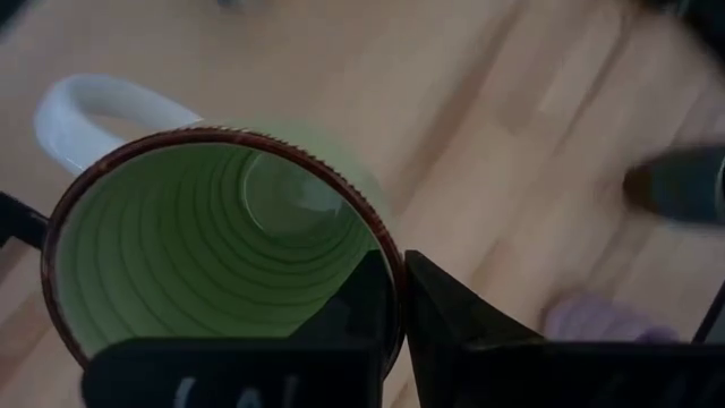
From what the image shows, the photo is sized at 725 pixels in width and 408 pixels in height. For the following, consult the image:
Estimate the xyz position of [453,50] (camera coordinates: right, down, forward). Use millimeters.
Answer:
(96, -171, 396)

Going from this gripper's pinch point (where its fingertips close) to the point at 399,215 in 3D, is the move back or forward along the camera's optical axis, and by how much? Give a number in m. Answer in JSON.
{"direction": "forward", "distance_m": 0.279}

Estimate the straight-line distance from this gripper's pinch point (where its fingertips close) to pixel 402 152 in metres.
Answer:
0.289

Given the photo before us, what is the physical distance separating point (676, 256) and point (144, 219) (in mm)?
615

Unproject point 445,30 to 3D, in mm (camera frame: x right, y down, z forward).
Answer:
(87, -192, 393)

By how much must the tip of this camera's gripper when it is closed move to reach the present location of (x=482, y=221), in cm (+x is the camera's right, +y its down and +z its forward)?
(12.1, -0.4, 30.2)

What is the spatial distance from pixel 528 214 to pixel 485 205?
0.058 meters

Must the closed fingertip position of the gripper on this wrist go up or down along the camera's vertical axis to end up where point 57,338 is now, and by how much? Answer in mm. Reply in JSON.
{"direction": "down", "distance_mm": 95}

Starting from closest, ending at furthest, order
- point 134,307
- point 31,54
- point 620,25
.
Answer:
point 134,307 → point 31,54 → point 620,25

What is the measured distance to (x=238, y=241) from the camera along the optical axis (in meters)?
0.136

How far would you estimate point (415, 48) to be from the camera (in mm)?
386

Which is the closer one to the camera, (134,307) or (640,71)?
(134,307)

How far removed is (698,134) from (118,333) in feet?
2.153

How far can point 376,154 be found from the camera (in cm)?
37.9

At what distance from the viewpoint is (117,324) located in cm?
10.4

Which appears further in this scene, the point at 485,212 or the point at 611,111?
the point at 611,111

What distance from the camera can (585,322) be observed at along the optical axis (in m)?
0.382

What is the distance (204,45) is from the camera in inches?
13.21

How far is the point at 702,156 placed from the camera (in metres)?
0.362

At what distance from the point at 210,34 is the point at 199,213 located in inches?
11.00

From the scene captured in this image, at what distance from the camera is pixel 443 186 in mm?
399

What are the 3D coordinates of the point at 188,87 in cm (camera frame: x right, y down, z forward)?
(-16.2, -11.0, 33.4)

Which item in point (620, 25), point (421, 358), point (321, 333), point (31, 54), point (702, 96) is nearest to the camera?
point (321, 333)

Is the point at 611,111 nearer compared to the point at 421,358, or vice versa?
the point at 421,358

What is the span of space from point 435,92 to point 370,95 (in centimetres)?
7.2

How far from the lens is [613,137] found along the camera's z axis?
0.452m

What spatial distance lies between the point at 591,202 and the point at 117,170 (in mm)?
494
